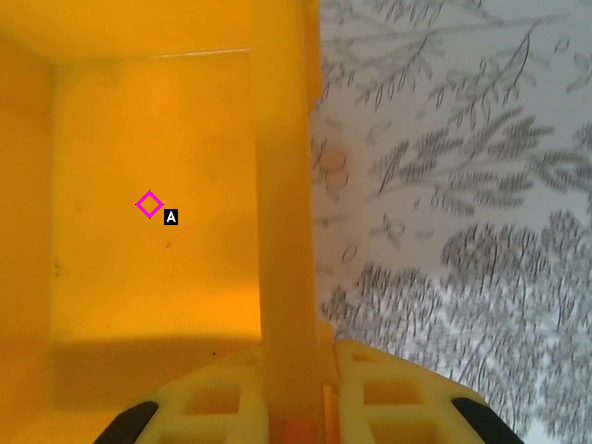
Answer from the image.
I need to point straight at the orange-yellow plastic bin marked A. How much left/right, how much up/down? left 59mm; up 18mm
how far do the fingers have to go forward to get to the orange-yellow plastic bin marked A 61mm
